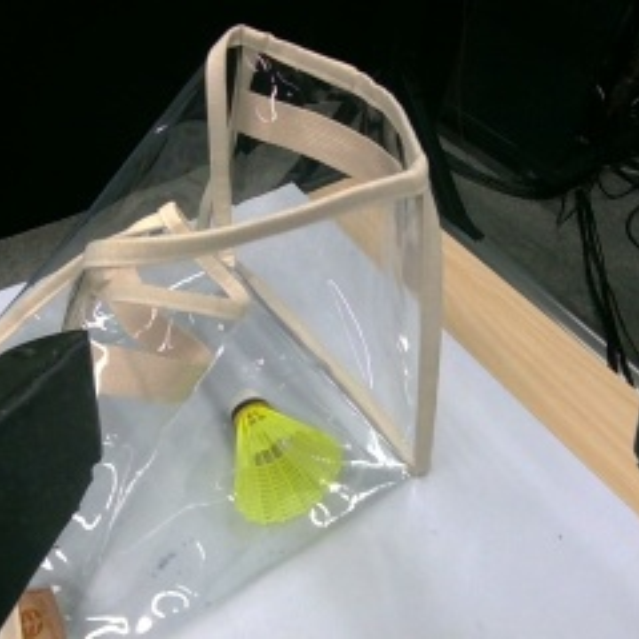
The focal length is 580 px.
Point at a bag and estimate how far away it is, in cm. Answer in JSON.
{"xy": [270, 406], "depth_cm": 35.3}
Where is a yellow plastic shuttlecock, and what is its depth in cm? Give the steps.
Pixel: (288, 456)
Edge pixels: (247, 518), (297, 421)
Size in the image = sqrt((297 - 247)^2 + (518 - 421)^2) = 109 px
Actual size: about 6.4 cm
Depth = focal length * actual size / size in the image = 580 * 6.4 / 109 = 34.1 cm
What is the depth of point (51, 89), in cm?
118.5
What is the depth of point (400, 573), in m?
0.319
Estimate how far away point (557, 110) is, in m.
1.476
